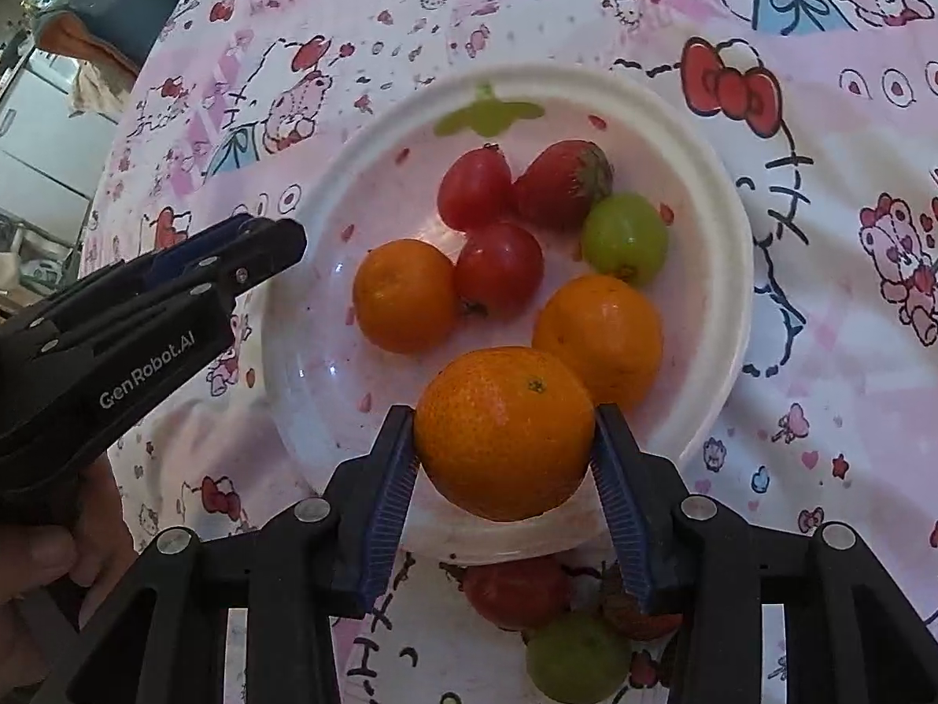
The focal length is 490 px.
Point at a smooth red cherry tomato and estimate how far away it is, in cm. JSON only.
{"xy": [499, 268], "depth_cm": 17.0}
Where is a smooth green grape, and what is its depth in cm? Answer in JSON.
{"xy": [625, 238], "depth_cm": 15.2}
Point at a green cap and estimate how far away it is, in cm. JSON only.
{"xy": [596, 170], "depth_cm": 16.6}
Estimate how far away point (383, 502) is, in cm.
8.0
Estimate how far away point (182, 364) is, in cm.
10.2
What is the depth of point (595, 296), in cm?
14.1
